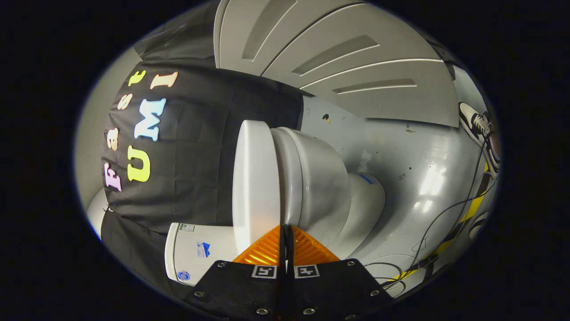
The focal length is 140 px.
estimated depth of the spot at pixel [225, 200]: 112.9 cm
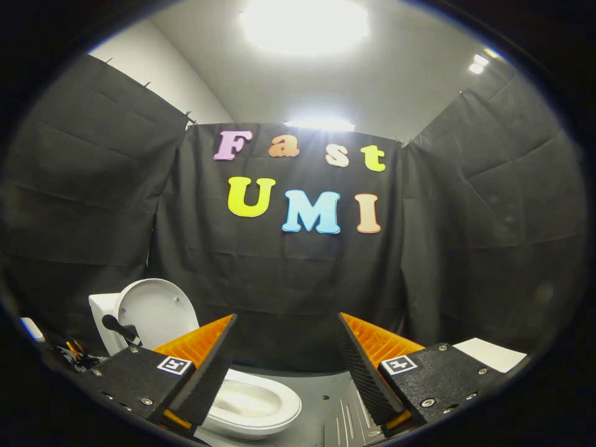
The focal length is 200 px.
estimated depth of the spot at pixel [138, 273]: 100.1 cm
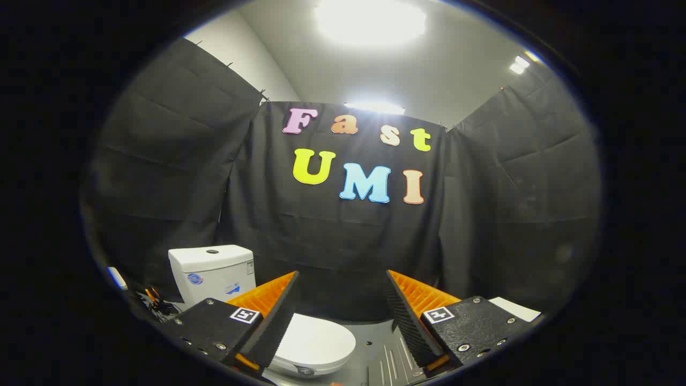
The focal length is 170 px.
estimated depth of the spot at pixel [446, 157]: 134.0 cm
